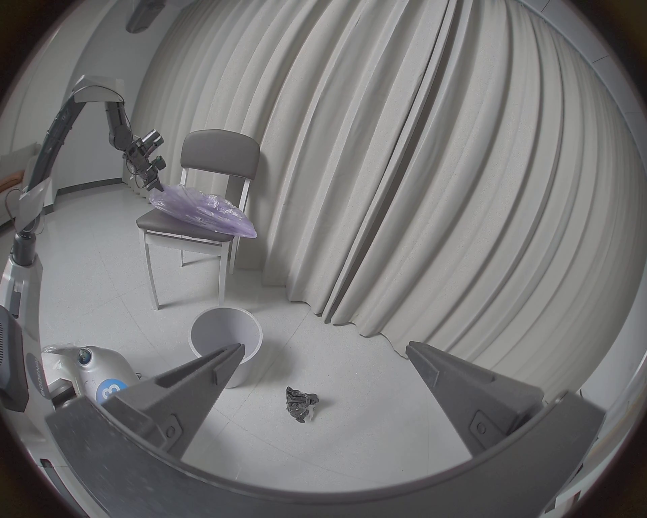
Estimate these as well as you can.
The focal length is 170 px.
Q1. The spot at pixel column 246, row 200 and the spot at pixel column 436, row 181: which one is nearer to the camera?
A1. the spot at pixel column 436, row 181

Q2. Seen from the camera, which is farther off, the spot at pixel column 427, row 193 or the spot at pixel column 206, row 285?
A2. the spot at pixel column 206, row 285

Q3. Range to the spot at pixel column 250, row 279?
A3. approximately 1078mm

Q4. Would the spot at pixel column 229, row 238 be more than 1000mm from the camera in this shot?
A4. no

